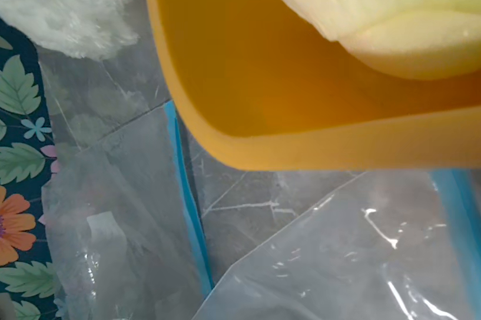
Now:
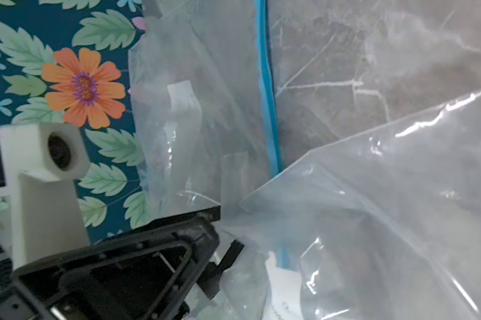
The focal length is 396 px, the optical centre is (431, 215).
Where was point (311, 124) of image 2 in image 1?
[237, 239]
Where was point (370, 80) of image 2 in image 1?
[284, 201]
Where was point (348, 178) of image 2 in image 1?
[275, 284]
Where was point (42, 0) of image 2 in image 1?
out of view
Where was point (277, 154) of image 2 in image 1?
[207, 268]
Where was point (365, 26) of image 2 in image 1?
hidden
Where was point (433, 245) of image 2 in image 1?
out of view
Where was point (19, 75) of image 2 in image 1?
out of view
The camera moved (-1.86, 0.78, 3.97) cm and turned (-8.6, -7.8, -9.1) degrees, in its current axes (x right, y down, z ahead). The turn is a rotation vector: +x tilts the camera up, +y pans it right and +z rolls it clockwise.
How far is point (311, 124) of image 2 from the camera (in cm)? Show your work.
Same point in image 1: (237, 239)
Lens distortion: small, but non-square pixels can throw off triangulation
Estimated depth ~ 23.1 cm
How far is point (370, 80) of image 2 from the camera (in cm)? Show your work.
Same point in image 1: (284, 201)
Lens distortion: small, but non-square pixels can throw off triangulation
Estimated depth ~ 18.3 cm
